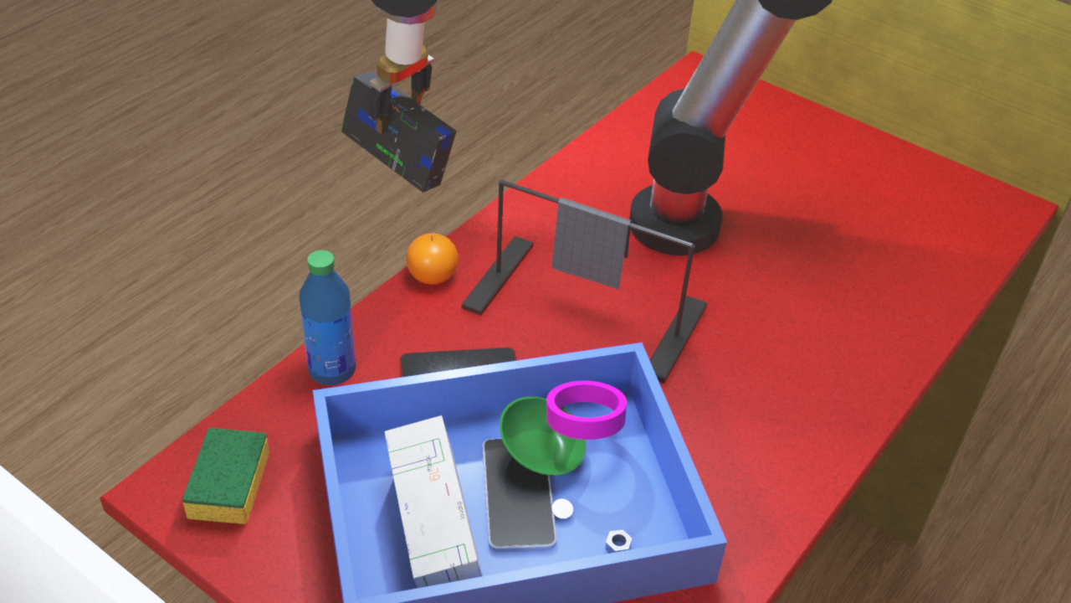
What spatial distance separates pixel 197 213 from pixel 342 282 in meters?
1.81

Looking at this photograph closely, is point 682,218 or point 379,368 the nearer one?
point 379,368

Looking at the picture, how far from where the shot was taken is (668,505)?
138.2 centimetres

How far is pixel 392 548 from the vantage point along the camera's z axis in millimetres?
1323

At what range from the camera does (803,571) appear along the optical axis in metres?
2.38

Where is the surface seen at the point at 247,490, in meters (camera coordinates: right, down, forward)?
(-0.320, 0.209, 1.331)

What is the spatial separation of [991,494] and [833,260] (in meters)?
1.10

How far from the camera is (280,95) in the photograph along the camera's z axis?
3.50 m

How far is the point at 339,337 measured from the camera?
4.750ft

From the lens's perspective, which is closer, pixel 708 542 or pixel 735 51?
pixel 708 542

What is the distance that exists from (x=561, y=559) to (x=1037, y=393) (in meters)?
1.84

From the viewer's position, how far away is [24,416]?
2.58m

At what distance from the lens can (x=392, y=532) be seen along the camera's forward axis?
1338 millimetres

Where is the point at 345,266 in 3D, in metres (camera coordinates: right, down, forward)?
(-0.472, -0.086, 2.977)

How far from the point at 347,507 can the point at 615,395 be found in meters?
0.34

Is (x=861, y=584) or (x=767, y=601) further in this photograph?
(x=861, y=584)

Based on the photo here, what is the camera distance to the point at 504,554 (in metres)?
1.32
